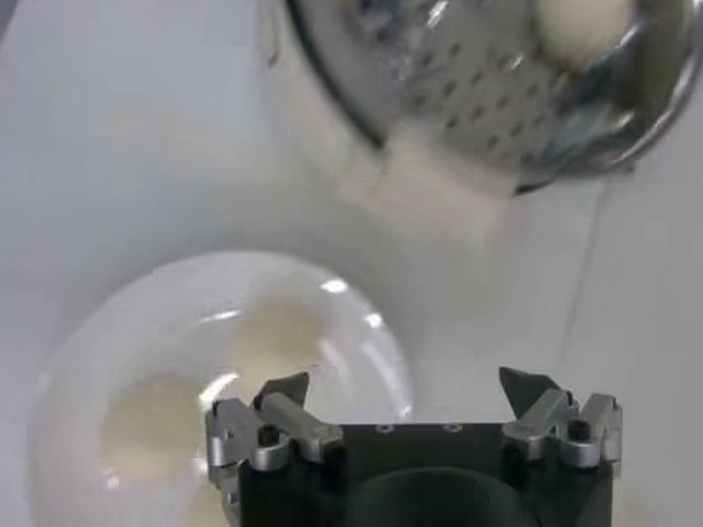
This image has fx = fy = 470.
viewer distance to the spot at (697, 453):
19 inches
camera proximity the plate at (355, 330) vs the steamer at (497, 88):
The steamer
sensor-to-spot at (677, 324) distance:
20 inches
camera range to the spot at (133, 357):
15 inches
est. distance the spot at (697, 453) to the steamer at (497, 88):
17 inches
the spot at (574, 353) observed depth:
21 inches
